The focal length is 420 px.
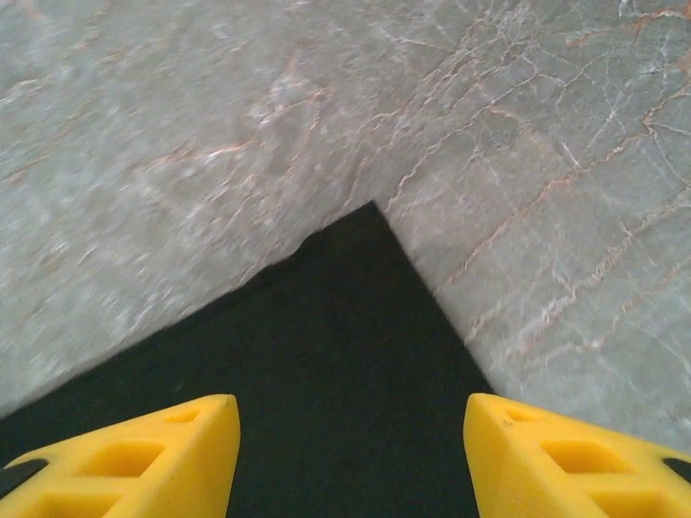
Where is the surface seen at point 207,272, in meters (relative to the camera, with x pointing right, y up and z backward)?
(-0.055, -0.007, -0.164)

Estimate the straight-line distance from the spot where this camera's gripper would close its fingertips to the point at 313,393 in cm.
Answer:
6.4

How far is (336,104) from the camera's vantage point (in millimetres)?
157

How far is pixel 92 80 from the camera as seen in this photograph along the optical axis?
6.94 inches

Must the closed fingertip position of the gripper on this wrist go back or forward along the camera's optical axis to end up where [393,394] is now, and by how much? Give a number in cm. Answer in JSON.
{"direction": "forward", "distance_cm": 5.5}

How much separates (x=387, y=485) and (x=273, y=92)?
0.150m

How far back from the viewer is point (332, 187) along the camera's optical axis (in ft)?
0.512

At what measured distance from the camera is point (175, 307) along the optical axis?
0.166 m

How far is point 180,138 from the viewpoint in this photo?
0.551 ft

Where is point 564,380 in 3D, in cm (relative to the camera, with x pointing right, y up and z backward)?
(7.1, -4.2, -13.9)

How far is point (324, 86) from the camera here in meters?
0.158

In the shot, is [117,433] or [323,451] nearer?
[117,433]

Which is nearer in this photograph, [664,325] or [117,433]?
[117,433]

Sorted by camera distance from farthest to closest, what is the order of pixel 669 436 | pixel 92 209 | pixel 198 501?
pixel 92 209, pixel 669 436, pixel 198 501

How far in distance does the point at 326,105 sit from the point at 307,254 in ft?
0.184

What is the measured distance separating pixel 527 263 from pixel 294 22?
12.5 centimetres

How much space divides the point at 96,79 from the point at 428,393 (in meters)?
0.184

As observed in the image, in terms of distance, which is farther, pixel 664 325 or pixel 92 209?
pixel 92 209

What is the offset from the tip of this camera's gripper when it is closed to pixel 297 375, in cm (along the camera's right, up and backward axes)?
(-2.0, -0.9, -6.2)

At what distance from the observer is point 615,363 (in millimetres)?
137

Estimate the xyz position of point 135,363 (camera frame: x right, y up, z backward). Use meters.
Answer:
(-0.086, -0.043, -0.167)

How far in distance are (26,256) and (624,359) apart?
0.235 metres

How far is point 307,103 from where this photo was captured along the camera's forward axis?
0.521 ft

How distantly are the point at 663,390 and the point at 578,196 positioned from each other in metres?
0.068

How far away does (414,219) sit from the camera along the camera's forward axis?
150 millimetres

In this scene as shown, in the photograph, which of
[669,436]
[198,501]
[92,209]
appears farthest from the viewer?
[92,209]

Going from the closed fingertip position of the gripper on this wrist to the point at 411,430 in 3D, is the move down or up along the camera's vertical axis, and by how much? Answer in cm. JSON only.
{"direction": "down", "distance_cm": 2.6}
